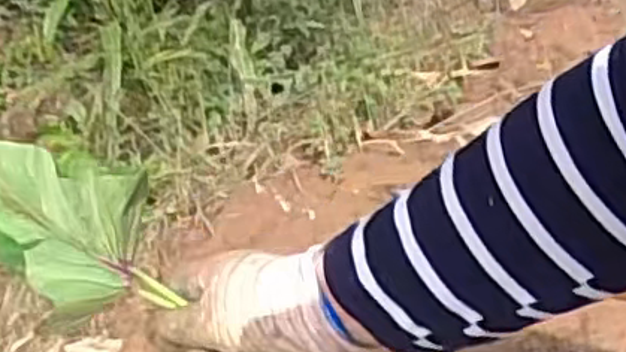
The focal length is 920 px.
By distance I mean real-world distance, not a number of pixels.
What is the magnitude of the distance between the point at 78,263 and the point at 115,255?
0.85 inches

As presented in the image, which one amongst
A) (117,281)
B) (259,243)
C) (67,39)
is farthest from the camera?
(67,39)

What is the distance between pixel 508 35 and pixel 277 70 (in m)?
0.499

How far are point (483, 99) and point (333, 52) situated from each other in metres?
0.291

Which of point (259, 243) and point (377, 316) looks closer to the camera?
point (377, 316)

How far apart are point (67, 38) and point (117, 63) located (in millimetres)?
119

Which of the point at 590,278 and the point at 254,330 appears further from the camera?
the point at 254,330

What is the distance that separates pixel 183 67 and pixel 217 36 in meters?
0.088

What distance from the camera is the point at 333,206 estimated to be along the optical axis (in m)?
1.360

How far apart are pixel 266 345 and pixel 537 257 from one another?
0.154 meters

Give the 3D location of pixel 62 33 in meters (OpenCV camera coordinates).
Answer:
(-0.440, -0.250, 1.649)

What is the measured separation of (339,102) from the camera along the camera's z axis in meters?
1.515

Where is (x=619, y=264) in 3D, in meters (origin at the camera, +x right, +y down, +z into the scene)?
(0.133, 0.038, 0.394)

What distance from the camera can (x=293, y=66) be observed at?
172.1cm

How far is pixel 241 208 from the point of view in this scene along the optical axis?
1.383 metres

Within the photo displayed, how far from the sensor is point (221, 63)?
5.684ft

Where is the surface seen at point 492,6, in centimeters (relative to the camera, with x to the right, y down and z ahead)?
(40.0, -37.8, 205.5)

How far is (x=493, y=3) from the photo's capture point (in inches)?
80.97

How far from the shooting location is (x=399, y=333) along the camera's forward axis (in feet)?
1.516

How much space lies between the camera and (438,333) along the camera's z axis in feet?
1.482

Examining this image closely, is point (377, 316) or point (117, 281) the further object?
point (117, 281)

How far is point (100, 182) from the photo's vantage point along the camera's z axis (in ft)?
1.719

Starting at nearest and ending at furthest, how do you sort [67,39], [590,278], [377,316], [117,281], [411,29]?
[590,278] → [377,316] → [117,281] → [67,39] → [411,29]
